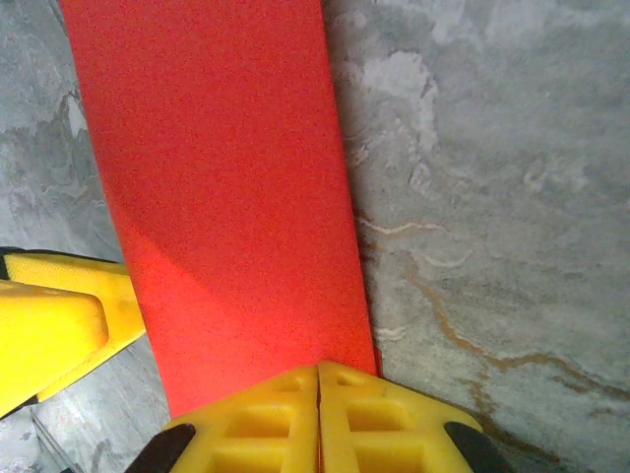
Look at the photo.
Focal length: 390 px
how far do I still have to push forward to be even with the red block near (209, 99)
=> 2.4 centimeters
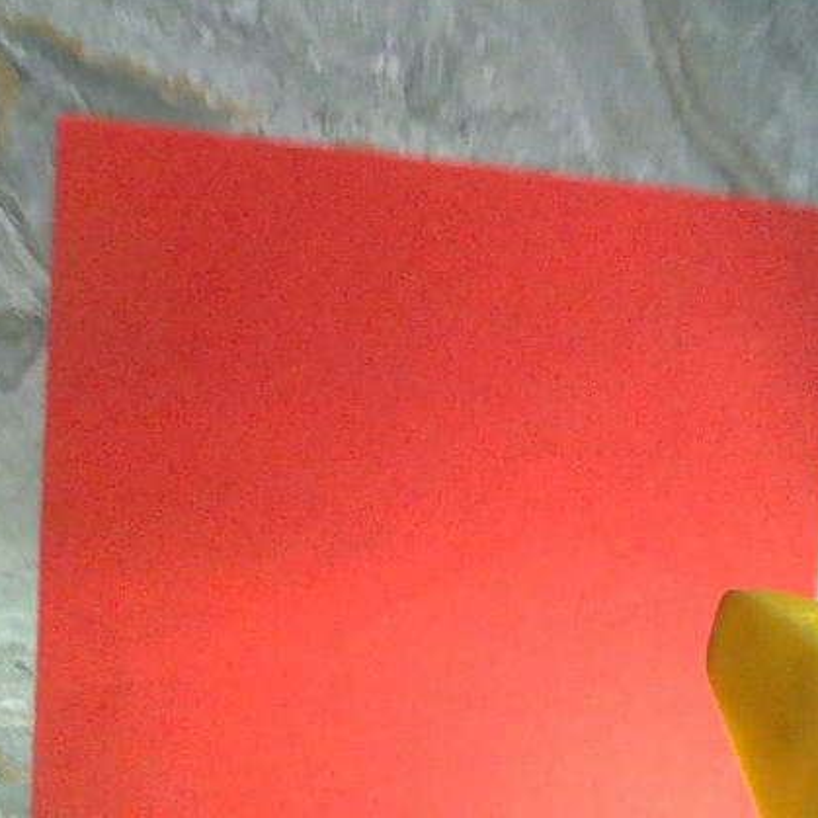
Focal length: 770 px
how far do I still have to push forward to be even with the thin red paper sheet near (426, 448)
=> 7.5 centimeters
